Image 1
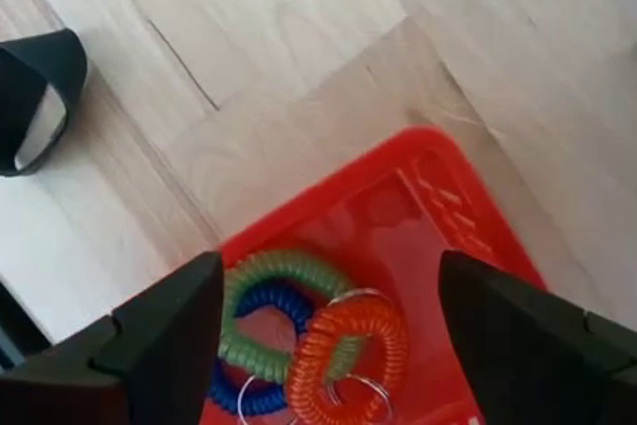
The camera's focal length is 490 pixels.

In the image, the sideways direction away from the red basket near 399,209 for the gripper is left.
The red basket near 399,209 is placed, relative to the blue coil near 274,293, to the right in this shot.
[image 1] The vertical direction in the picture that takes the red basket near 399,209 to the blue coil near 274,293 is down.
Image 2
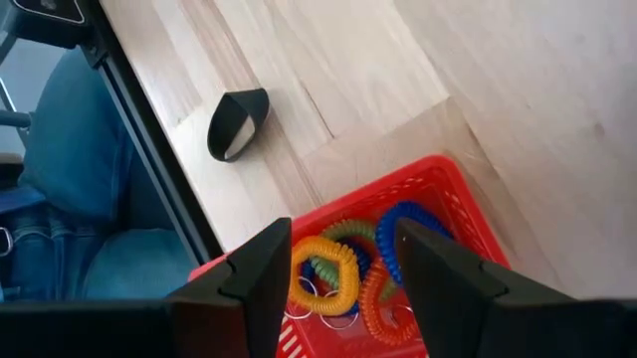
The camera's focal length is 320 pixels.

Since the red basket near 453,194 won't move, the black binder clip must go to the right in the image to meet it.
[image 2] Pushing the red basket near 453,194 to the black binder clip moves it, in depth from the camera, farther
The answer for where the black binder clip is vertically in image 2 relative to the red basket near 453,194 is up.
